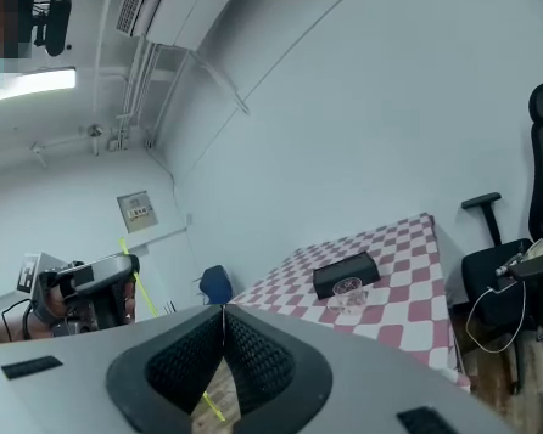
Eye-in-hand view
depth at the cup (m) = 0.5
